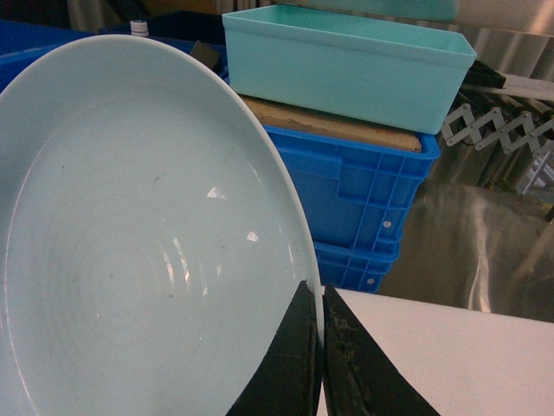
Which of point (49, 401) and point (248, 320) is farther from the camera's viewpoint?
point (49, 401)

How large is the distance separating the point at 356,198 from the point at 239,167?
35.2 cm

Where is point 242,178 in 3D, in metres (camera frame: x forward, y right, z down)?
(0.111, -0.013, -0.012)

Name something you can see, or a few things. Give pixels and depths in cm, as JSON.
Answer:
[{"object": "blue tray", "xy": [355, 192], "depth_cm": 44.2}]

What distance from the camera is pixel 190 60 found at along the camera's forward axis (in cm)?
9.7

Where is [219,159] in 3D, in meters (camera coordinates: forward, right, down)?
(0.115, -0.021, -0.018)

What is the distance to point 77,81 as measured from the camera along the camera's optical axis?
0.408 ft

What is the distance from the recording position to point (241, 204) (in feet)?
0.37

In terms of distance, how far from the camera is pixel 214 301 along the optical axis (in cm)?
11.7

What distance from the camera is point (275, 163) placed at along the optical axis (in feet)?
0.30

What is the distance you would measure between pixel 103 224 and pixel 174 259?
0.118ft

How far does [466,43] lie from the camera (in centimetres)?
46.8

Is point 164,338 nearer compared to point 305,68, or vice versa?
point 164,338

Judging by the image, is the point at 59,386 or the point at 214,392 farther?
the point at 59,386

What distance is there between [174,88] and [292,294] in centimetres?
7.6

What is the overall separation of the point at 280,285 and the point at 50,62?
0.359 feet

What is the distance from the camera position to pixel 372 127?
47.1 cm

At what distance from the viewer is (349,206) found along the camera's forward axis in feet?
1.50
